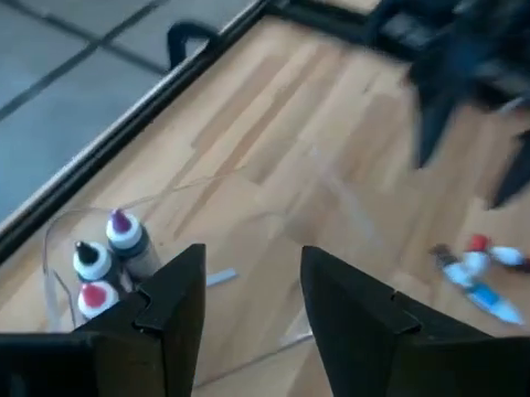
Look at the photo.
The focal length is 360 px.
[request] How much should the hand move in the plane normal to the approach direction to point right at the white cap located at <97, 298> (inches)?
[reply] left: 4.2in, then down: 4.1in
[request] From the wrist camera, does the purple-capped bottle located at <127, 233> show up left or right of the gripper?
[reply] left
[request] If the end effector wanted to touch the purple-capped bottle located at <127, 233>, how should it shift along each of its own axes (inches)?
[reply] left: 3.7in, then down: 2.9in, then forward: 7.0in
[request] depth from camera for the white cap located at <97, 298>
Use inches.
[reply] approximately 10.5in
